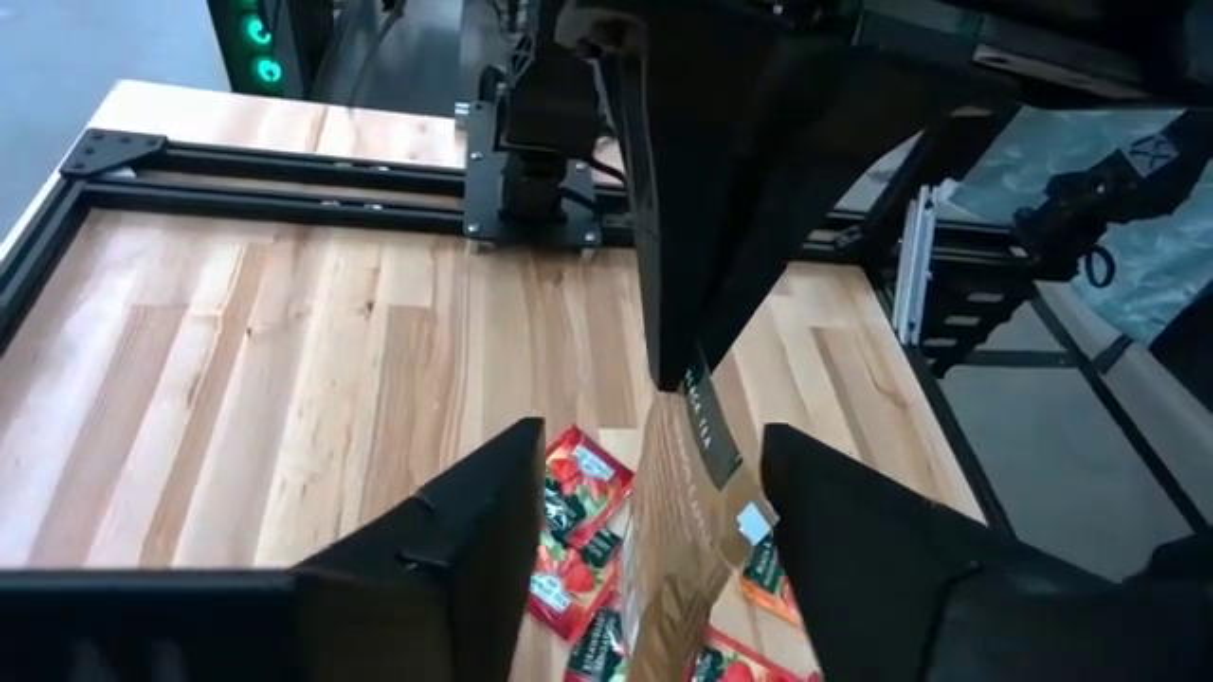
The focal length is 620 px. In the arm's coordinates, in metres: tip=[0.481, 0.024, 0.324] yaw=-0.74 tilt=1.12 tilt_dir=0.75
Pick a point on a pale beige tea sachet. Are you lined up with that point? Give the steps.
Pale beige tea sachet: at (687, 540)
Going straight down, the gripper lands at: (653, 488)
Gap right in the picture ≈ 0.004 m
Gap up in the picture ≈ -0.012 m
Picture right, in the arm's axes = (cos(yaw), sin(yaw)) = (cos(-0.74), sin(-0.74)) = (0.738, -0.674)
Picture up, in the arm's axes = (-sin(yaw), cos(yaw)) = (0.674, 0.738)
Move = gap right × picture right + gap up × picture up = 0.004 × (0.738, -0.674) + (-0.012) × (0.674, 0.738) = (-0.005, -0.012) m
New position = tip + move = (0.481, 0.024) + (-0.005, -0.012) = (0.476, 0.012) m
Distance to move = √((-0.005)² + (-0.012)²) = 0.013 m
Lined up (within 0.02 m)? 0.013 < 0.02, so yes
